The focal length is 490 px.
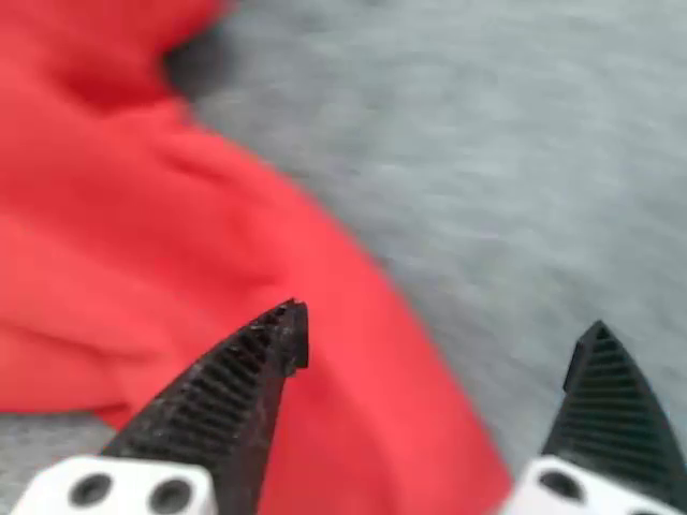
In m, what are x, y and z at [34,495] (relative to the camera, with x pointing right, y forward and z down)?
(-0.043, 0.069, 0.035)

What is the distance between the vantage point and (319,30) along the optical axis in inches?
6.81

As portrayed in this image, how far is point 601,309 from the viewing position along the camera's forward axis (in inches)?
7.32

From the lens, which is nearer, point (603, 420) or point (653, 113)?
point (603, 420)

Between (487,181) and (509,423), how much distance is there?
9.5cm

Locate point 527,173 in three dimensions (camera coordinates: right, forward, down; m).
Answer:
(0.069, 0.178, -0.028)

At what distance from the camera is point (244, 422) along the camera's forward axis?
0.09 m

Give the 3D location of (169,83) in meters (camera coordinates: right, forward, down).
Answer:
(-0.061, 0.179, -0.061)

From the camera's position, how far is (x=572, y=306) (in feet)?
0.61

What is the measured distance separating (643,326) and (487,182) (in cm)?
8.2

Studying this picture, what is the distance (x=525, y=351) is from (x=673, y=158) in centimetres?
8.9

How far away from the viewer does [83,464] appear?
7.5 centimetres

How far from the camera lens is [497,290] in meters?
0.18

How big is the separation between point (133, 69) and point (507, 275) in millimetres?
157

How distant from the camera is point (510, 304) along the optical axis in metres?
0.19

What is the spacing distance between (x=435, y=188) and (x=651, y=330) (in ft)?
0.33

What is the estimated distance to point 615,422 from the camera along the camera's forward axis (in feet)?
0.28

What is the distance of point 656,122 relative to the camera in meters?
0.18

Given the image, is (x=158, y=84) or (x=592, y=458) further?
(x=158, y=84)

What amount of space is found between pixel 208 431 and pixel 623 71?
17.9cm
